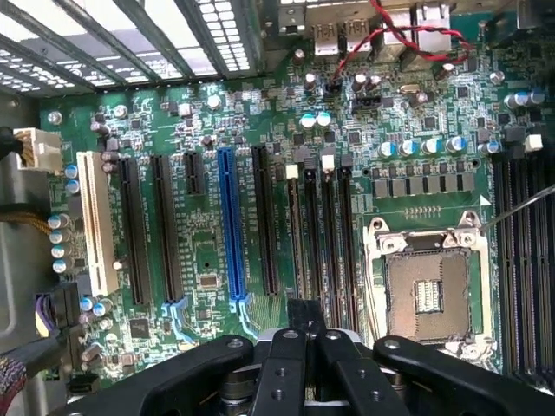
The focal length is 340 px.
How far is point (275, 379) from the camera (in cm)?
8.1
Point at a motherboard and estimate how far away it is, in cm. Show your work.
Location: (220, 201)
Opposite edges: (52, 209), (494, 192)
Size in the image = √((494 − 52)² + (209 − 192)²) = 442 px
True size ≈ 27.5 cm
Depth = focal length × true size / size in the image = 340 × 27.5 / 442 = 21.2 cm
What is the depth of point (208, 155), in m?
0.210
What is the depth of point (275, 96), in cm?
20.8
